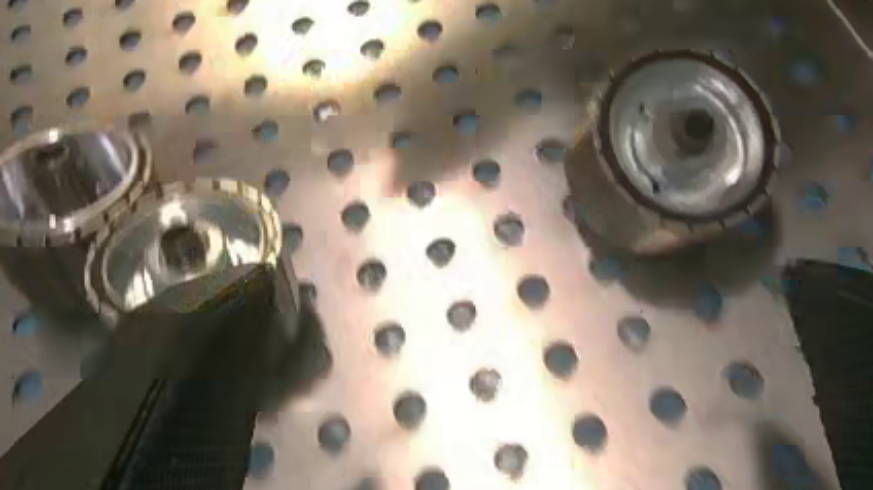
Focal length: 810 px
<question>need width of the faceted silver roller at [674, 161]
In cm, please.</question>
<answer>4.1cm</answer>
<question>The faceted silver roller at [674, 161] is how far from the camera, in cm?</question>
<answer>15.4cm</answer>
